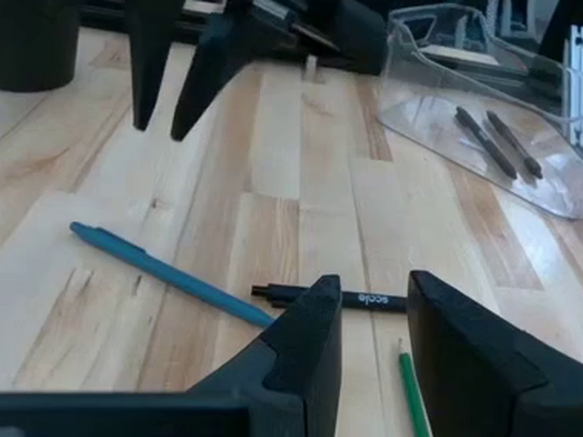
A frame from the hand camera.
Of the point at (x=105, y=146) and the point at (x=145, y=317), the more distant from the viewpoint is the point at (x=105, y=146).
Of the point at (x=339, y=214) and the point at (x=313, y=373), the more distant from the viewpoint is the point at (x=339, y=214).
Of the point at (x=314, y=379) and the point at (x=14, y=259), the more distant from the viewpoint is the point at (x=14, y=259).
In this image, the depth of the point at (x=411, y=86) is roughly 18.9 inches.
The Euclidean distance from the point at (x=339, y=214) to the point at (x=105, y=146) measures 7.6 inches.
